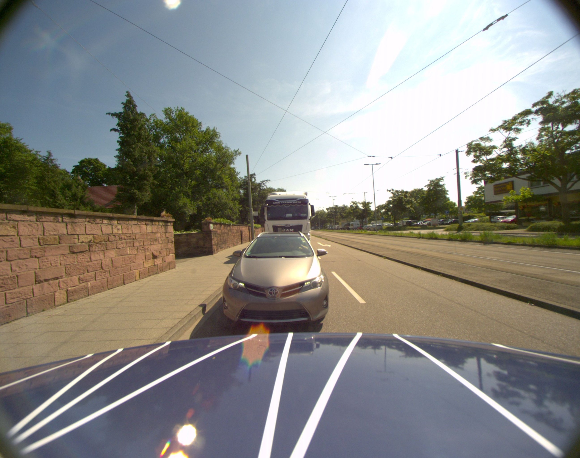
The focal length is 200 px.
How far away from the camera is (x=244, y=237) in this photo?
21.7 meters

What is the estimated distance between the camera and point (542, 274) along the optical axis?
18.5 feet

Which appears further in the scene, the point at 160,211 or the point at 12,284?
the point at 160,211

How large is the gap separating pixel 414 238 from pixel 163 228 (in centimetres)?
1932

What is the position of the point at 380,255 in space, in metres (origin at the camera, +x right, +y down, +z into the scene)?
(4.68, 1.28, 10.64)

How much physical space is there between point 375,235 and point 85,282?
26812 mm

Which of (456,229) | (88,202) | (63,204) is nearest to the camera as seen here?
(63,204)

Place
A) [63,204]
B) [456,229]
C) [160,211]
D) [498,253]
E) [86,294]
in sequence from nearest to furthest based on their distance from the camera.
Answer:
[86,294]
[498,253]
[63,204]
[456,229]
[160,211]

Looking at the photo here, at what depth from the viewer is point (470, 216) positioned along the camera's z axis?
58.9 meters

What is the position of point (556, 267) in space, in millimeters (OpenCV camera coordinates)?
(8137, 1118, 6251)

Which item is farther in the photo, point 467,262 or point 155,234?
point 467,262

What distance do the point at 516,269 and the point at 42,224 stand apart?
1205 cm

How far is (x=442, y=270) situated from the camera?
6.70 m

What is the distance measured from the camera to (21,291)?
3.52 metres

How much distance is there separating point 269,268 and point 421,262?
23.9 feet

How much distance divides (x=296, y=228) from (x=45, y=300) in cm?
846

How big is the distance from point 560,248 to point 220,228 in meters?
17.4

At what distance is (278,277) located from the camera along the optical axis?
3.30 m

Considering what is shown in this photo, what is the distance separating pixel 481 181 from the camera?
21.1 metres

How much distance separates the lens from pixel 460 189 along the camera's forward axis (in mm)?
26213

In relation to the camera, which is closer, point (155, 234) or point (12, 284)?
point (12, 284)

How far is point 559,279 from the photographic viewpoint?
5145 millimetres

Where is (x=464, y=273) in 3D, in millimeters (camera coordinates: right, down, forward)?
(5405, 1310, 6341)
